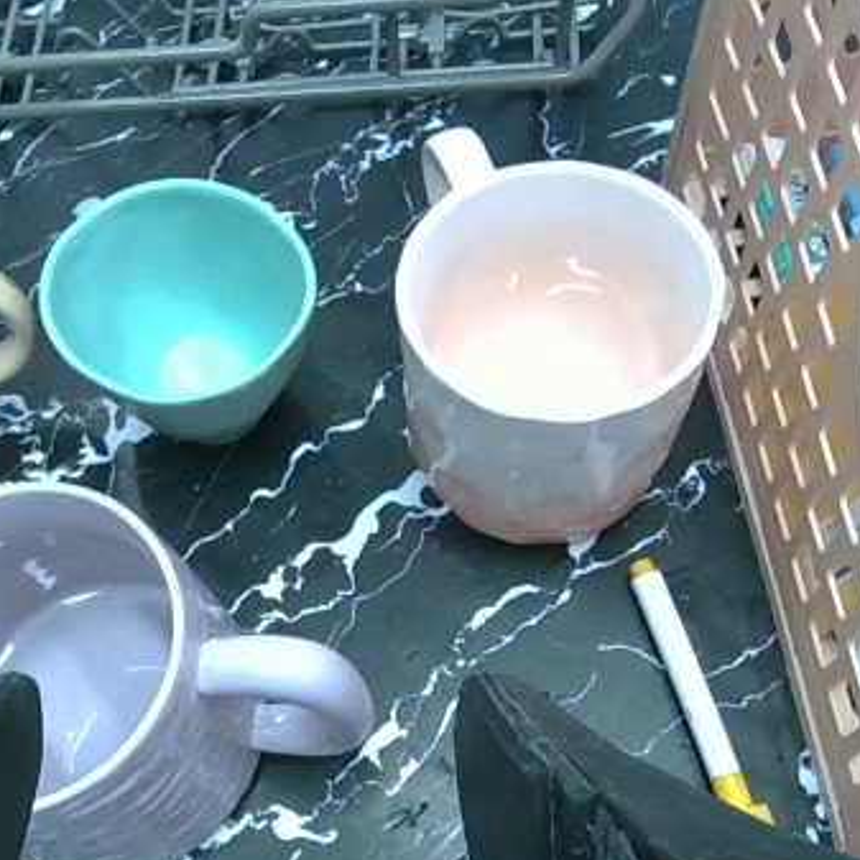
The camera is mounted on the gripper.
**Question:** is the lilac mug left or right of the blue cup in this picture?
**Answer:** Left.

**Question:** To head to the lilac mug, should the blue cup move down or up in the image?
**Answer:** Down.

**Question:** Would the fingertips overshoot the level of the blue cup were the gripper moved 0.1 meters forward along its axis? Reply YES or NO.
**Answer:** NO.

**Question:** Would the fingertips end up beyond the lilac mug if the gripper moved forward exactly 0.3 meters? Reply YES or NO.
**Answer:** YES.

